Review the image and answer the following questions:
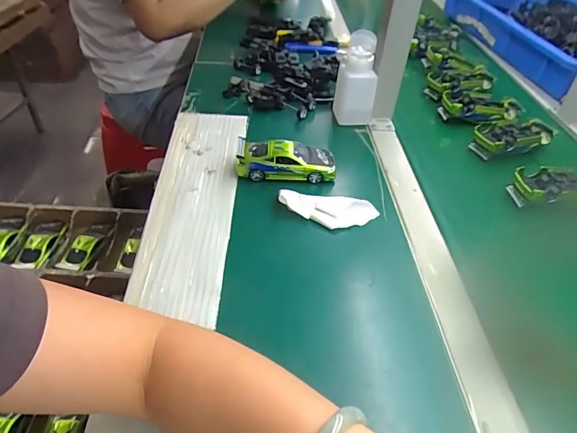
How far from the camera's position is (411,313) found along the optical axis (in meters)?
0.452

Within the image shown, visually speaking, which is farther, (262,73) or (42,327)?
(262,73)

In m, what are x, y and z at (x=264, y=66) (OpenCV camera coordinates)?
(-0.046, -0.285, 0.783)

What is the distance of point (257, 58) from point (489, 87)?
44.0cm

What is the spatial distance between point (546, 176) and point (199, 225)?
0.451m

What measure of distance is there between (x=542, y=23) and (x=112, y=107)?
1.009 m

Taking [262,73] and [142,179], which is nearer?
[262,73]

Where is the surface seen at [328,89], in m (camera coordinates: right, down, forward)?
(0.071, -0.226, 0.736)

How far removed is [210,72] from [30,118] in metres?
1.518

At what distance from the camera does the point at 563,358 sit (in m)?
0.558

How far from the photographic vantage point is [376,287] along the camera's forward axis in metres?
0.465

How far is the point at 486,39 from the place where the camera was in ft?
3.101

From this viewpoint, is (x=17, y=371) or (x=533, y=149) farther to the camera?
(x=533, y=149)

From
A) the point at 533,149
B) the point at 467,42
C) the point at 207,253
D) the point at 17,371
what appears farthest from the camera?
the point at 467,42

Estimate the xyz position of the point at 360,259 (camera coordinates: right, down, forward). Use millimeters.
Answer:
(82, 49, 473)

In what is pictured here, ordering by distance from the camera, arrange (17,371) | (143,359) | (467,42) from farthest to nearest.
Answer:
(467,42) → (143,359) → (17,371)

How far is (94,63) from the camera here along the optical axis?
1.072 meters

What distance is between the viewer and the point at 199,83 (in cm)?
78.8

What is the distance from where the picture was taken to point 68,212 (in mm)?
762

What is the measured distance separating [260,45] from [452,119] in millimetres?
410

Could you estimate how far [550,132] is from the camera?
62.2cm

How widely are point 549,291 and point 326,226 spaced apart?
1.182ft

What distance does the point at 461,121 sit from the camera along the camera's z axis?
0.675 meters
